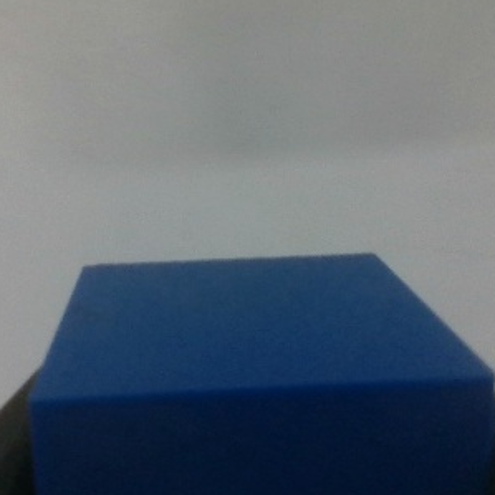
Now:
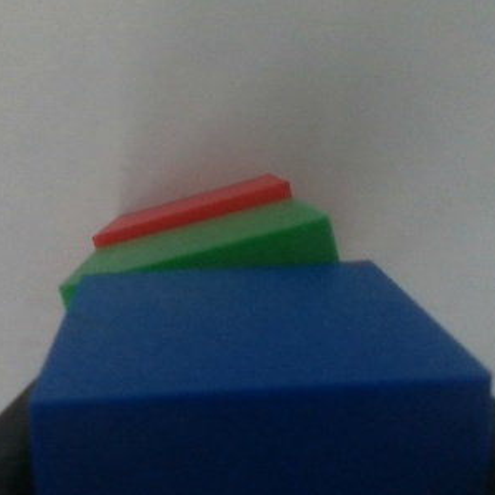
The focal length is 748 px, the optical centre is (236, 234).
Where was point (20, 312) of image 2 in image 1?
out of view
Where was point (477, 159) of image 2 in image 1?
out of view
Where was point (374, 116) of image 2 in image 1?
out of view
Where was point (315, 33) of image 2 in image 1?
out of view
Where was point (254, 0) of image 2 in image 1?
out of view
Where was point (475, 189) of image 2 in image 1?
out of view
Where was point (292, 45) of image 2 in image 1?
out of view
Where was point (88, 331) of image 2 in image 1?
on the gripper
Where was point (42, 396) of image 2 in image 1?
on the gripper
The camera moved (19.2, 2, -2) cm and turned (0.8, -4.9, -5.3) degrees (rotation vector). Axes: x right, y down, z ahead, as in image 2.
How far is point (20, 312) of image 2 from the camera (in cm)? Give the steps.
In image 1: out of view, so can't triangulate
Depth by eye ≈ 23.6 cm
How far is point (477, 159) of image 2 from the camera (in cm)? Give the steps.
In image 1: out of view, so can't triangulate
Depth by eye ≈ 23.7 cm
